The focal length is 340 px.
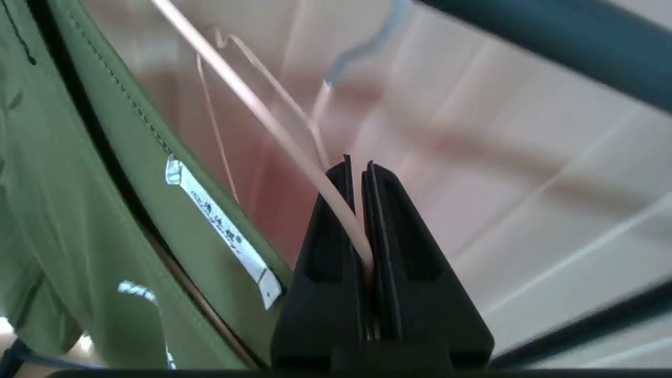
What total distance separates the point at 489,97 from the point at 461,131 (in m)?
0.05

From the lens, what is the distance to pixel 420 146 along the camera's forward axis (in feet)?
1.40

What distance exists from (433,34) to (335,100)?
122 millimetres

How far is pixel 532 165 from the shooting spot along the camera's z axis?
43.4 cm

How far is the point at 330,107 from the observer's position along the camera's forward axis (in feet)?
1.31

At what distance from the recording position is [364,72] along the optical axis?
1.173 ft

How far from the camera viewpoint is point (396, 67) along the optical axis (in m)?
0.35

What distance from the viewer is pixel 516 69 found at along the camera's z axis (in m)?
0.34

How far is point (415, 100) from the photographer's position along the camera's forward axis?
379mm

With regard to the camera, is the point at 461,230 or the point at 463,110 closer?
the point at 463,110

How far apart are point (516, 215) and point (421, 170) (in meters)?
0.18

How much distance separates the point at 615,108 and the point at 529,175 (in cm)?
11.8

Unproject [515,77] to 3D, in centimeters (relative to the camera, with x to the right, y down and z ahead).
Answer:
(18.4, -11.7, 34.8)

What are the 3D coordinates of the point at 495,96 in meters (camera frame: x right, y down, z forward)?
(0.172, -0.102, 0.366)

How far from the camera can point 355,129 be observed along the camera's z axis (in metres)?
0.42

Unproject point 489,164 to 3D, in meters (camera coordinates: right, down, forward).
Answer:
(0.199, -0.034, 0.439)

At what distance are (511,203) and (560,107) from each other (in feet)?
0.54

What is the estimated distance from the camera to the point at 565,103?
0.36 metres

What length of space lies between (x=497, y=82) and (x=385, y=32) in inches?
5.14

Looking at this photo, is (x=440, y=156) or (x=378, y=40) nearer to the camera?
(x=378, y=40)

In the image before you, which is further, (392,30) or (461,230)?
(461,230)
